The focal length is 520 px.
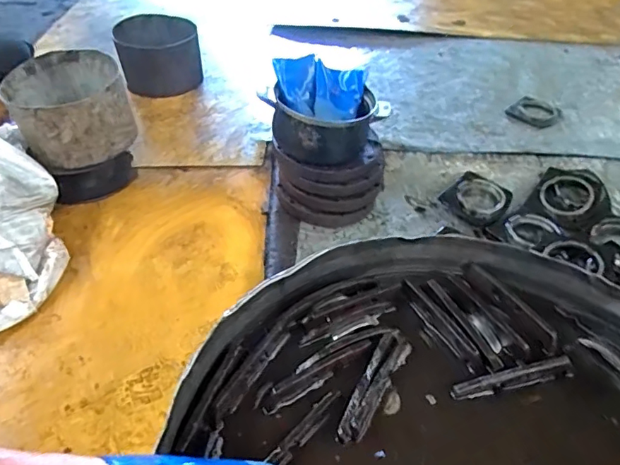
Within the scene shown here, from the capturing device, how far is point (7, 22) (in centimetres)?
213.6

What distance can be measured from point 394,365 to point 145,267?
76.9 centimetres

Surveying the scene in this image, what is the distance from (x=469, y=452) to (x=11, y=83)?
4.192 ft

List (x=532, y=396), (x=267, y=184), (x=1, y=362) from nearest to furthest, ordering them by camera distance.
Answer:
(x=532, y=396)
(x=1, y=362)
(x=267, y=184)

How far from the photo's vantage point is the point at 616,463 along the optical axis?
50.1cm

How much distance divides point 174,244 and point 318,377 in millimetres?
752

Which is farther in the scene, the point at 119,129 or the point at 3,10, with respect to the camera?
the point at 3,10

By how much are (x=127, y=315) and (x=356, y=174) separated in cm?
58.9

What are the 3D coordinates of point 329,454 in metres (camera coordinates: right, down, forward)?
(0.019, 0.223, 0.519)

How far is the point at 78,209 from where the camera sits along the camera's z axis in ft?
4.232

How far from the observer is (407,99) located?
1775mm

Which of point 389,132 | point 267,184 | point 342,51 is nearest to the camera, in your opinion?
point 267,184

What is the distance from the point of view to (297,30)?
6.682 feet

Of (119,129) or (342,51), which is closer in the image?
(119,129)

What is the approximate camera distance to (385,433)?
1.762ft

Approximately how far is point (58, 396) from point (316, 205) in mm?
658

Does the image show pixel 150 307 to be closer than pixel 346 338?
No

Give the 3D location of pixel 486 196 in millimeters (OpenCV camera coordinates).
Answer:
(445, -90, 1309)

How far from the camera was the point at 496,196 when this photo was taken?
1307 mm

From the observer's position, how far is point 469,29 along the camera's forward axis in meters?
2.063

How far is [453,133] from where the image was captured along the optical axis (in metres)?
1.586

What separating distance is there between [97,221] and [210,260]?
1.022ft

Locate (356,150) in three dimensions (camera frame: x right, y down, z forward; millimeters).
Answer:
(103, -182, 1158)
